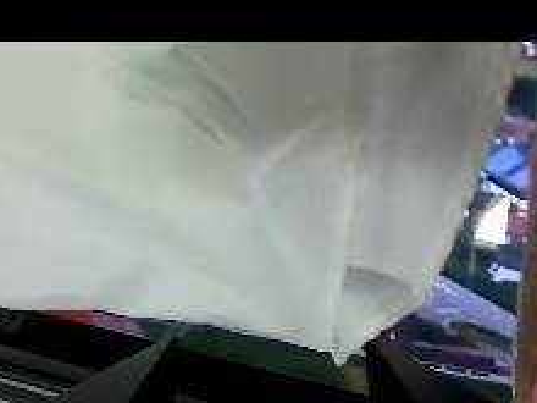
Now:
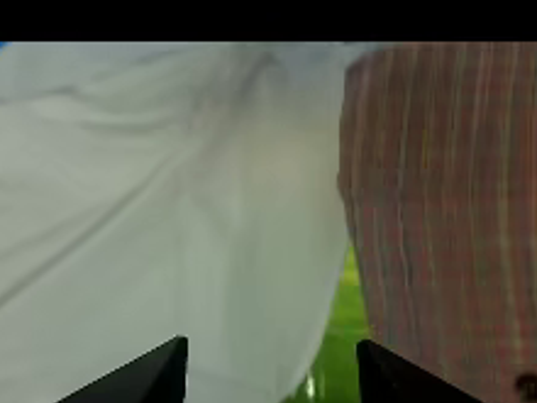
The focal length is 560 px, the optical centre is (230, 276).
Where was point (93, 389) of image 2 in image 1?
on the gripper
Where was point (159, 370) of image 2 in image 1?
on the gripper
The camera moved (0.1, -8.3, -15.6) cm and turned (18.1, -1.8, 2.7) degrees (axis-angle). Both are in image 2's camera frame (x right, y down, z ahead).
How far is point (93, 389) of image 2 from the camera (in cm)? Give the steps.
In image 1: it moves with the camera, so can't triangulate
Estimated depth: about 13.1 cm
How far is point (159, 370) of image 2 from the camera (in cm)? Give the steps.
In image 1: it moves with the camera, so can't triangulate
Estimated depth: about 14.2 cm
